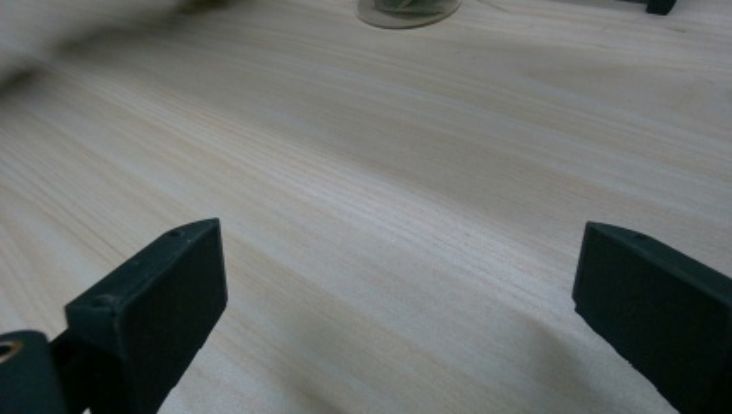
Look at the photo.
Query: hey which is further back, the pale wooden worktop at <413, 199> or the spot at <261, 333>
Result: pale wooden worktop at <413, 199>
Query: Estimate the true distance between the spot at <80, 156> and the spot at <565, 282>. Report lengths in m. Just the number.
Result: 0.218
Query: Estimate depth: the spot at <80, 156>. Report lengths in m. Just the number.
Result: 0.182
